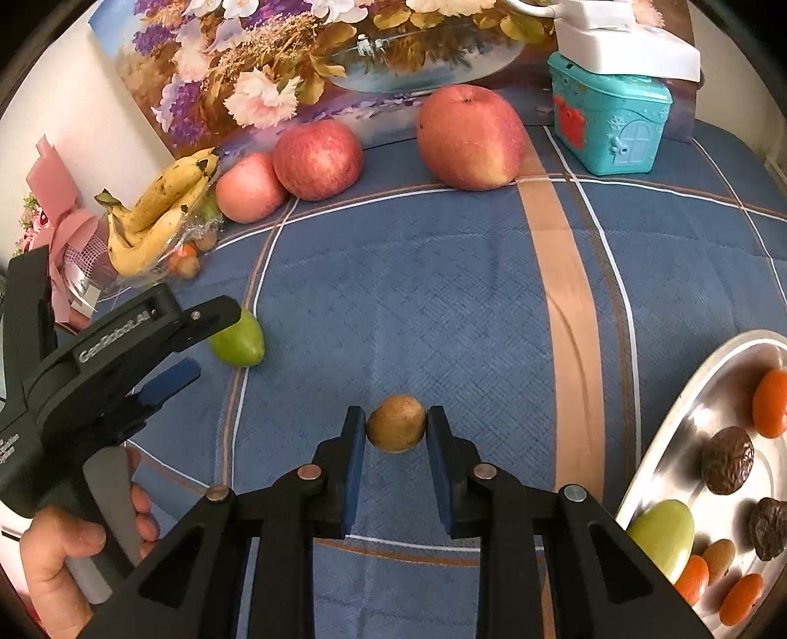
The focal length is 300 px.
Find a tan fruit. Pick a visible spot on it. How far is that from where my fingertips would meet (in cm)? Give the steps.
Where the fingertips would meet: at (395, 420), depth ≈ 12.9 cm
Tan fruit: at (397, 424), depth ≈ 11.3 cm
Forward = object depth − fingertip depth = 11.3 − 12.9 = -1.6 cm
Right of the fingertips ≈ 0.1 cm
Down from the fingertips ≈ -0.3 cm
Total distance = √(forward² + right² + down²) = √((-1.6)² + 0.1² + (-0.3)²) = 1.6 cm
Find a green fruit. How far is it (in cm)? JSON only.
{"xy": [239, 344], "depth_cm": 17.6}
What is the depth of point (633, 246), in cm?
13.3
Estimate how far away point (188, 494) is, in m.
0.174
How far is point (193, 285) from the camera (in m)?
0.262
